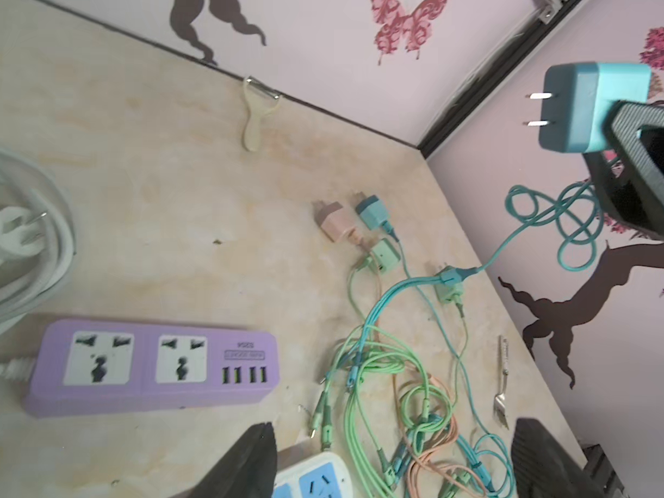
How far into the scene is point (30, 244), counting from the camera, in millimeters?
About 292 mm
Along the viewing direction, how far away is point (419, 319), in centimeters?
About 53.7 cm
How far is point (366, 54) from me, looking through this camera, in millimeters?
About 697 mm
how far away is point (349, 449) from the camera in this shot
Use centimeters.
About 36.5 cm
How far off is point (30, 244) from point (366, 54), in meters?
About 0.603 m
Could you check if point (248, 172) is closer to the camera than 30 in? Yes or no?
Yes
